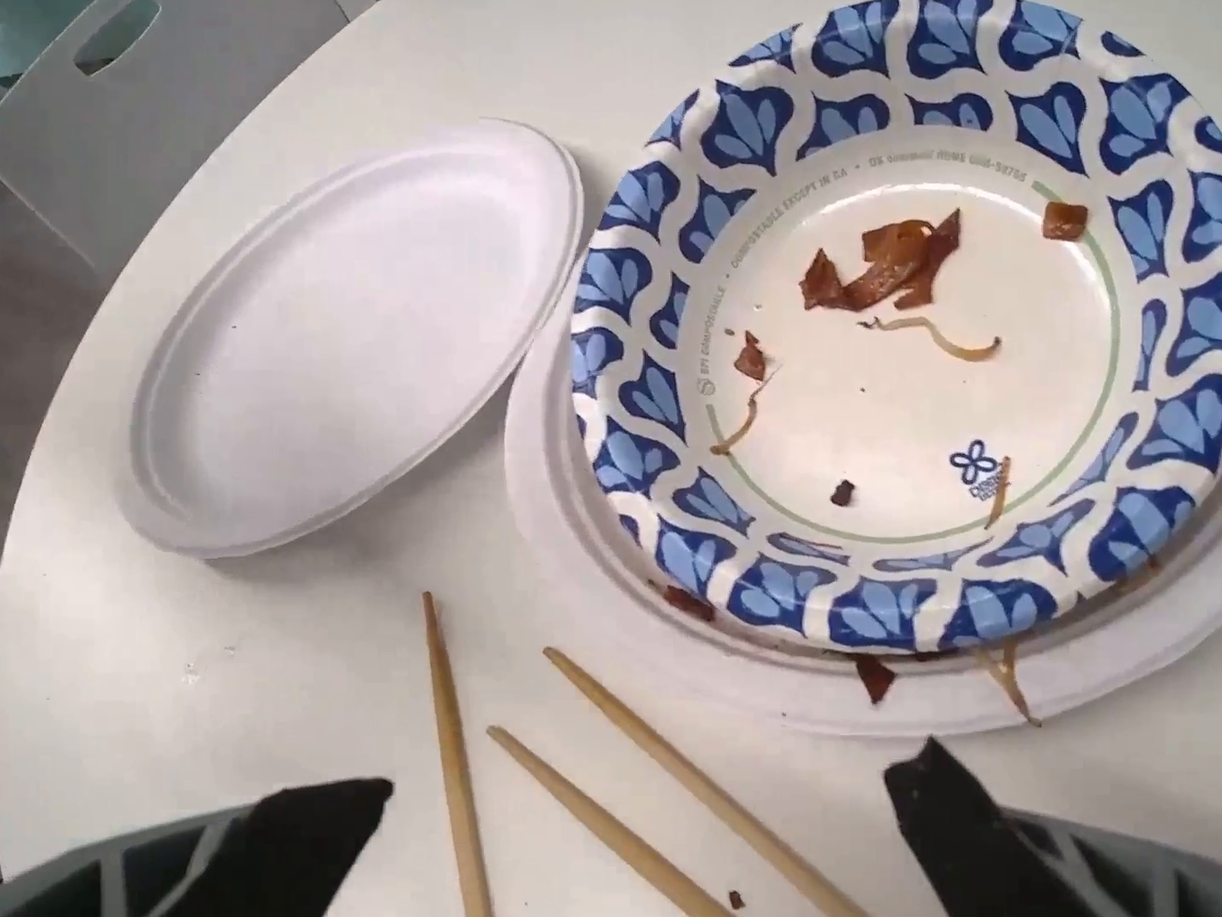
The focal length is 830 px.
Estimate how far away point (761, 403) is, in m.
0.261
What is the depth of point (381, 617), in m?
0.299
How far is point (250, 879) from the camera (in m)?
0.084
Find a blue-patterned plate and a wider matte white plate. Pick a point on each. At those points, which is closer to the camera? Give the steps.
Blue-patterned plate: pixel (1028, 474), depth: about 22.2 cm
Wider matte white plate: pixel (357, 326), depth: about 38.8 cm
Compare the depths: 22.2 < 38.8
Closer: blue-patterned plate
